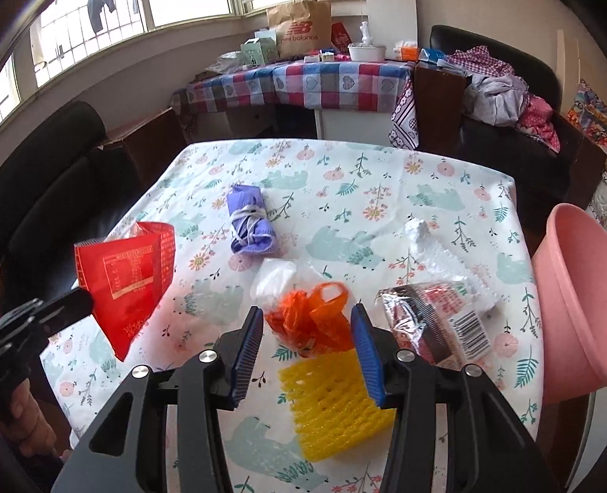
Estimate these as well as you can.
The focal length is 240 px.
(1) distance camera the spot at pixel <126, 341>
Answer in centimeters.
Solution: 12.3
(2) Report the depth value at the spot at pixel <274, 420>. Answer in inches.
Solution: 4.6
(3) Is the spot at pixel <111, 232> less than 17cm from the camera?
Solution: Nope.
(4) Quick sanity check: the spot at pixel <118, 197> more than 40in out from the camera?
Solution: Nope.
